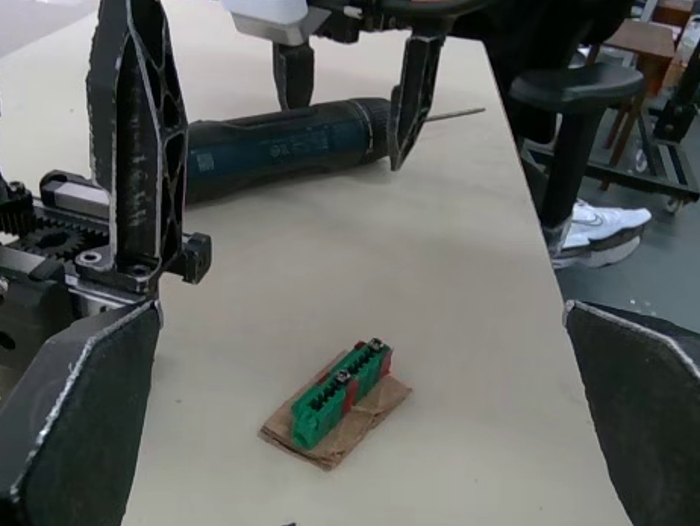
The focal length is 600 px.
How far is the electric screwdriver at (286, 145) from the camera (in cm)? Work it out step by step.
Physical size ~ 3.6 cm
Endpoints: (282, 111), (291, 177)
Size in pixels = sqrt((291 - 282)**2 + (177 - 111)**2) = 67 px
Distance = focal length * physical size / size in pixels = 600 * 3.6 / 67 = 32.2 cm
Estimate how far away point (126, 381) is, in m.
0.085
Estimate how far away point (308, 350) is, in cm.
23.7
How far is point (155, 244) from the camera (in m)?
0.151
